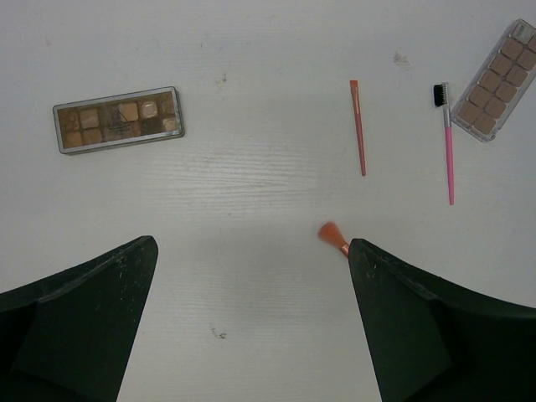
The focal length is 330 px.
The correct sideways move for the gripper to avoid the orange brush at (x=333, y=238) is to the left.
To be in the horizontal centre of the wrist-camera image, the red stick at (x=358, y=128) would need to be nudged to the left.
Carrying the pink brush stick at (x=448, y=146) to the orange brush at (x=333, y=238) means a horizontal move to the left in the frame.
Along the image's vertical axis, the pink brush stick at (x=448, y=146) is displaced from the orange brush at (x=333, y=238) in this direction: up.
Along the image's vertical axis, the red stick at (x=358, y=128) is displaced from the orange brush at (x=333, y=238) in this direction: up.
